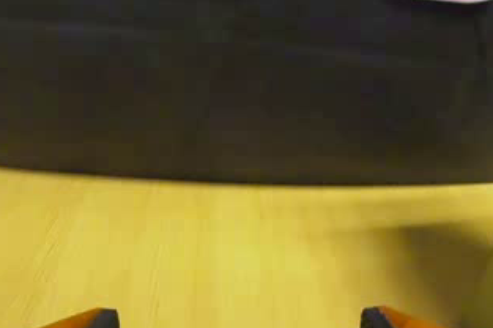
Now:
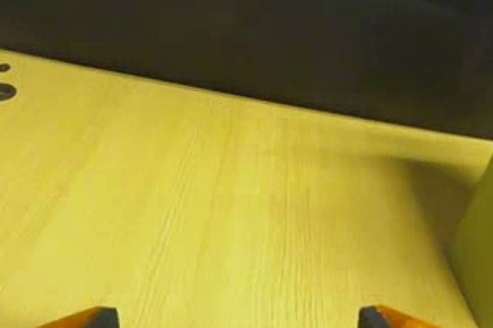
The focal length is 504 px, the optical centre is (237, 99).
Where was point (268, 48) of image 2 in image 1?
[229, 131]
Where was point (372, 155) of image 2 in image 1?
[363, 228]
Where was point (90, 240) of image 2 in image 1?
out of view
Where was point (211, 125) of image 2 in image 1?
[181, 224]
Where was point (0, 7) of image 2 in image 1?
out of view
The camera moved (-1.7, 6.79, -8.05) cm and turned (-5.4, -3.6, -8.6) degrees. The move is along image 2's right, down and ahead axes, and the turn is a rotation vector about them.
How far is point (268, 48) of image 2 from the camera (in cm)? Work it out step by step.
Match in image 1: (229, 131)
Lens distortion: too large to triangulate
Estimated depth ≈ 69.4 cm
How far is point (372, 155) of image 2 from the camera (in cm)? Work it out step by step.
Match in image 1: (363, 228)
Lens distortion: too large to triangulate
Estimated depth ≈ 70.1 cm
